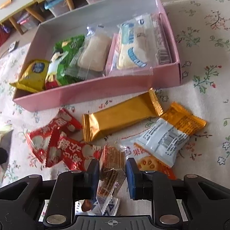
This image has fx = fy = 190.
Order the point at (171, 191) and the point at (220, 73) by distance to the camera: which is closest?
The point at (171, 191).
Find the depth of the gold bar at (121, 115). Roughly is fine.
Approximately 9 in.
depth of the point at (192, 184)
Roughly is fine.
Approximately 3 in.
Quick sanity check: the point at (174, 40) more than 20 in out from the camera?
No.
